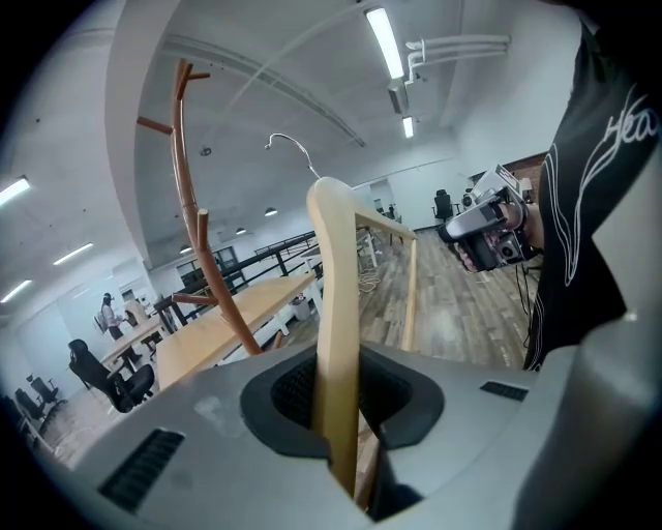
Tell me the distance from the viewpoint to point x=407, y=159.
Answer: Estimated at 4.068 meters.
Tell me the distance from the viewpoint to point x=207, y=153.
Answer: Estimated at 1.662 meters.
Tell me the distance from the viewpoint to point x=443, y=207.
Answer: Estimated at 3.932 meters.
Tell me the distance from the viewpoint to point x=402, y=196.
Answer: Estimated at 4.641 meters.
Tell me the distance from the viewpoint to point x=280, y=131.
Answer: Estimated at 2.653 meters.
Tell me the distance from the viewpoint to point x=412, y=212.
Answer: Estimated at 4.681 meters.
